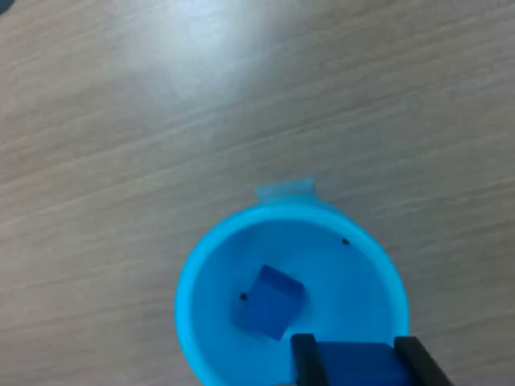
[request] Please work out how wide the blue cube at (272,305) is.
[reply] 27mm.
